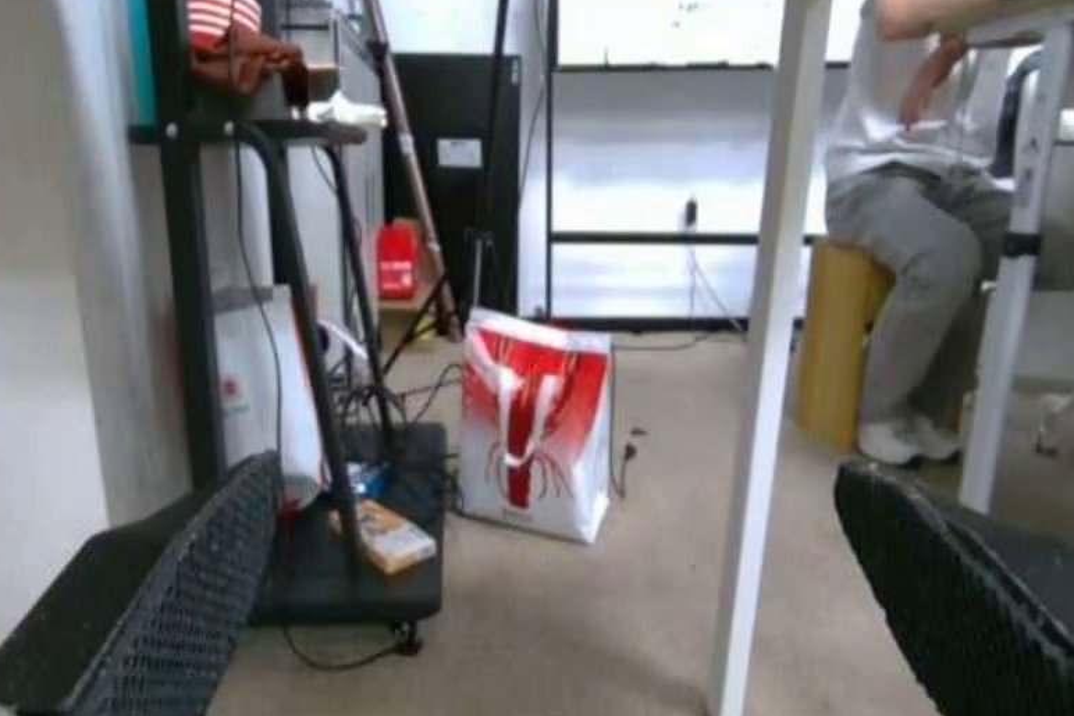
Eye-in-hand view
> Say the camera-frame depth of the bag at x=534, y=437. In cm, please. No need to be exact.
130 centimetres.
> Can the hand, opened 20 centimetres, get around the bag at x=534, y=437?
Nope.
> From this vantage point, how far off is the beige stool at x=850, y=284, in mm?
1743 millimetres.
